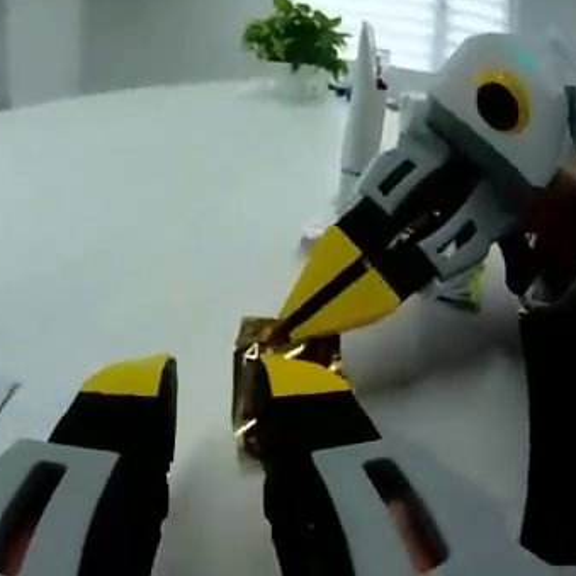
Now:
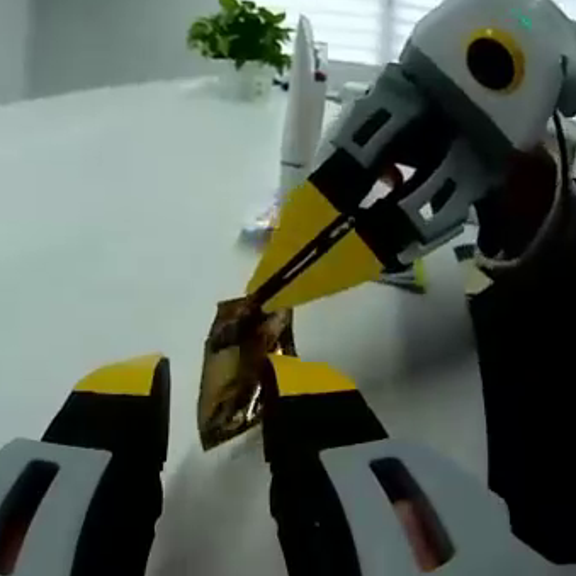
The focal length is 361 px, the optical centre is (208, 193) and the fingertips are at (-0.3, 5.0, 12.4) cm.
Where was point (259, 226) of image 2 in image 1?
[317, 234]
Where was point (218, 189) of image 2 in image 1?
[276, 195]
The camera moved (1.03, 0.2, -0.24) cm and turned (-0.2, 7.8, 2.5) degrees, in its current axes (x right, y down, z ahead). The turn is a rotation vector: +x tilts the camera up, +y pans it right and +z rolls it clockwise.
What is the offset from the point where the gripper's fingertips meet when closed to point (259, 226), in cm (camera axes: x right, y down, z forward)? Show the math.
Match in image 1: (317, 234)
Lens distortion: small
Corrected for the turn = (317, 234) rotated by (0.2, -7.8, -2.5) degrees = (267, 228)
Disparity in x = 267 − 259 = 8 px, too small to triangulate
Estimated depth ≈ 29.5 cm
Right of the camera = (x − centre x) × depth ÷ focal length = (259 − 208) × 29.5 ÷ 361 = 4.2 cm
Down from the camera = (y − centre y) × depth ÷ focal length = (226 − 193) × 29.5 ÷ 361 = 2.7 cm
Offset = (right, down, depth) − fingertips = (4.2, 2.7, 29.5) − (-0.3, 5.0, 12.4) = (4.5, -2.3, 17.1) cm
Between the fingers? no
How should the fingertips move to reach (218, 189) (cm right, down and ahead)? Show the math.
Match in image 1: (276, 195)
Lens distortion: small
Corrected for the turn = (276, 195) rotated by (0.2, -7.8, -2.5) degrees = (226, 192)
Disparity in x = 226 − 218 = 8 px, too small to triangulate
Estimated depth ≈ 38.7 cm
Right of the camera = (x − centre x) × depth ÷ focal length = (218 − 208) × 38.7 ÷ 361 = 1.1 cm
Down from the camera = (y − centre y) × depth ÷ focal length = (189 − 193) × 38.7 ÷ 361 = -0.4 cm
Offset = (right, down, depth) − fingertips = (1.1, -0.4, 38.7) − (-0.3, 5.0, 12.4) = (1.4, -5.4, 26.3) cm
Between the fingers? no
